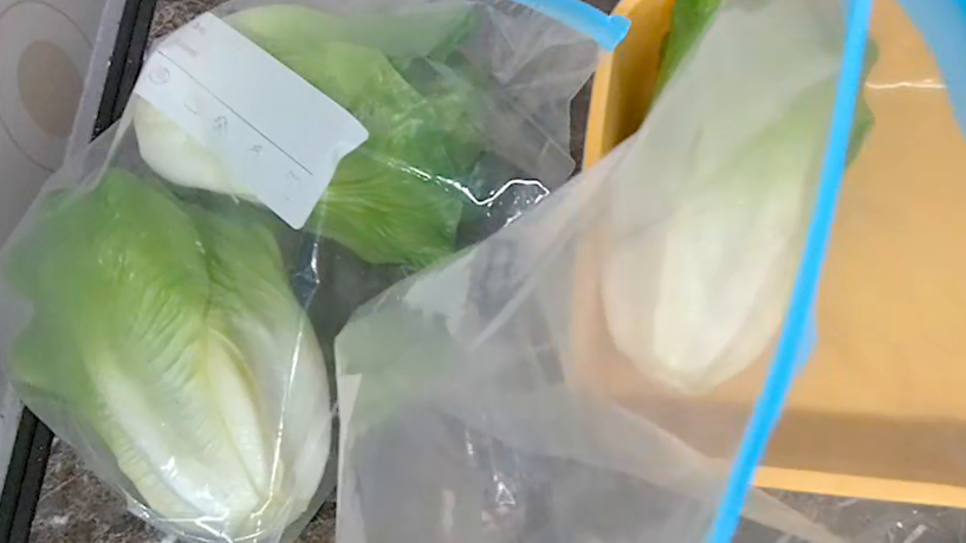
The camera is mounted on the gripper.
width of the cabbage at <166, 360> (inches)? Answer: 5.0 inches.
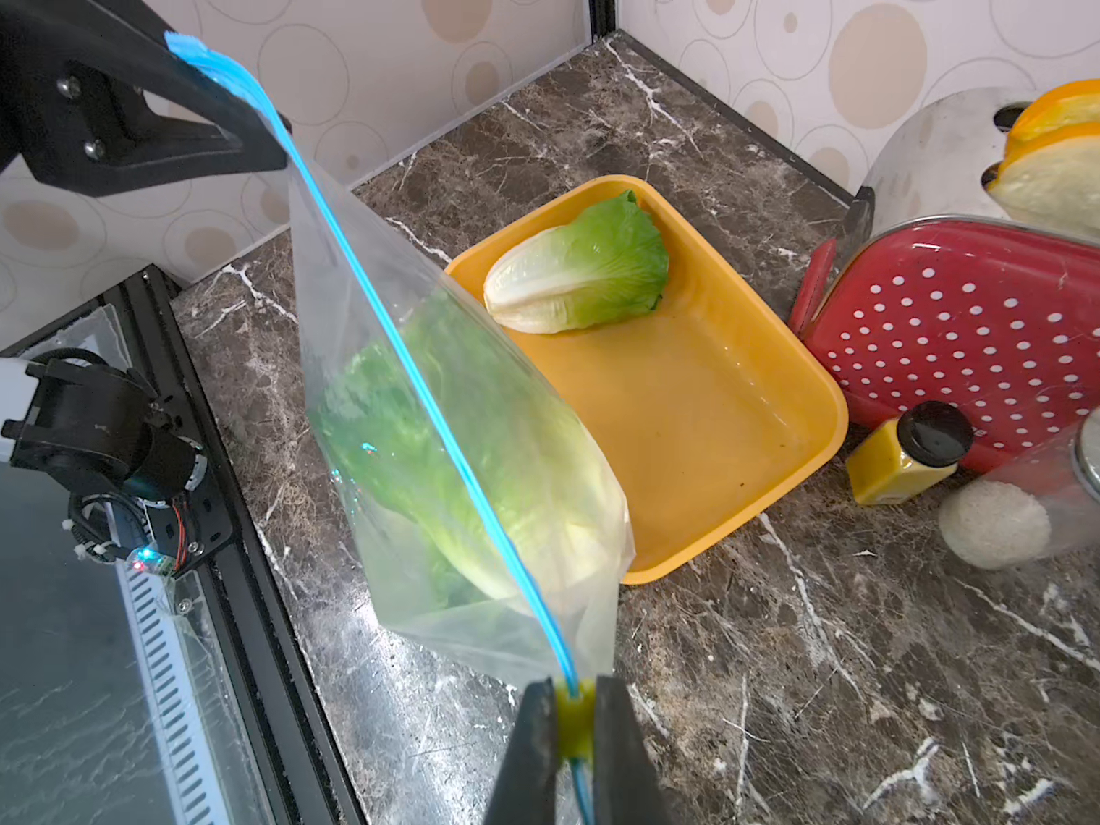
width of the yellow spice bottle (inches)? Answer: 2.2 inches.
